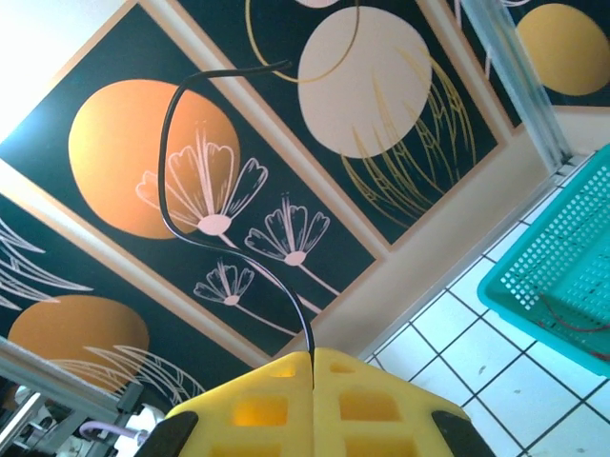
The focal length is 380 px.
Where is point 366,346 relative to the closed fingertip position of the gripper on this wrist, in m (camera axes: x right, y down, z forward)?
(0.131, 0.210, 0.715)

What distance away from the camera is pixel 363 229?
0.76 metres

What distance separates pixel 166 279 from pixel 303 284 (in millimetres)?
263

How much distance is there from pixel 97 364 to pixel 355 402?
2.569 ft

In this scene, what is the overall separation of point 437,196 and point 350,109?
0.872 ft

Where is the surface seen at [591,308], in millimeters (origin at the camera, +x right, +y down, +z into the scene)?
(422, 113, 549)

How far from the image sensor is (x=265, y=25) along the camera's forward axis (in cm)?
58.7

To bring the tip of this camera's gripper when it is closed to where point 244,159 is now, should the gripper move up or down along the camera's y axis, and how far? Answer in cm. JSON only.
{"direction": "up", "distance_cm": 16.0}

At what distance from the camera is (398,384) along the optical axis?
72mm

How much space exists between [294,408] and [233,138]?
23.96 inches

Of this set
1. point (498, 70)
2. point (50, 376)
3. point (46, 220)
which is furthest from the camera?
point (498, 70)

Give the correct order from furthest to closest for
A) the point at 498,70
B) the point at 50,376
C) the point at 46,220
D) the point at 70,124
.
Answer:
1. the point at 498,70
2. the point at 50,376
3. the point at 46,220
4. the point at 70,124

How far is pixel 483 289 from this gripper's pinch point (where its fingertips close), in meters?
0.55

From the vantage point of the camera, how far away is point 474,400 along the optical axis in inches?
22.77

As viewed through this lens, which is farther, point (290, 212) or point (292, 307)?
point (292, 307)

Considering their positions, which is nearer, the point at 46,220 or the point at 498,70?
the point at 46,220

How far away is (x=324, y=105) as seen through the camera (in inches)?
25.85

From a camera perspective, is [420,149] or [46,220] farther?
[420,149]

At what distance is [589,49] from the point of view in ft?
1.92

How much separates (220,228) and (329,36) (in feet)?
1.23

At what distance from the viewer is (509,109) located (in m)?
0.76

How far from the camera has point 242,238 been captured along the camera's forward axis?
697 millimetres

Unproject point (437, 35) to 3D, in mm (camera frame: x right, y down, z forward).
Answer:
(238, -352, 667)

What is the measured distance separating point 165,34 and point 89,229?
0.33m

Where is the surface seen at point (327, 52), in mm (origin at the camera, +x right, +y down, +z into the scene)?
(38, -301, 627)

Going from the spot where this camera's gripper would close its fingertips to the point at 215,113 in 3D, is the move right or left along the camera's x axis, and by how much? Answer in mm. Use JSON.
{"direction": "left", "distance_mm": 147}

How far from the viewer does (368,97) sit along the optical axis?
673 mm
